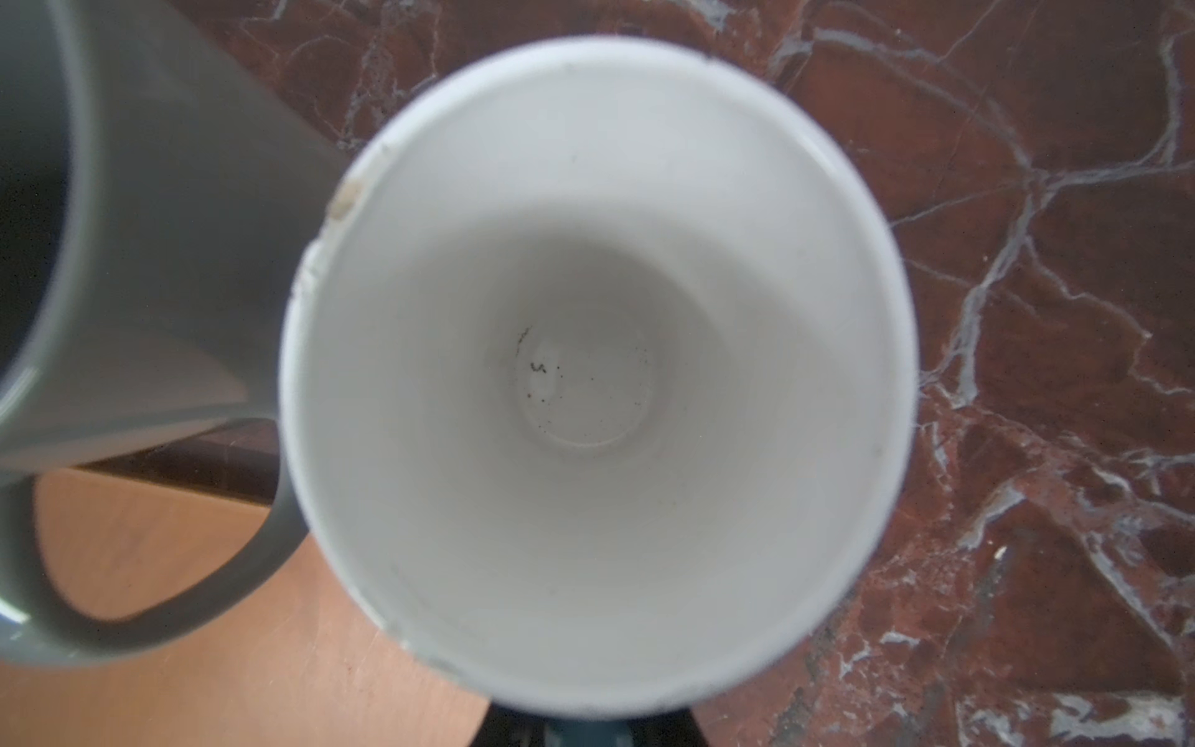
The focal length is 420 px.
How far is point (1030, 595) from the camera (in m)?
0.162
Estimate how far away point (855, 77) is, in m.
0.153
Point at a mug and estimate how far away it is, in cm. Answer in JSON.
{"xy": [620, 589], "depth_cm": 7.4}
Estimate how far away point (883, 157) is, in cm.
15.4
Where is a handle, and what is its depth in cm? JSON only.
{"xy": [97, 639], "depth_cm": 7.1}
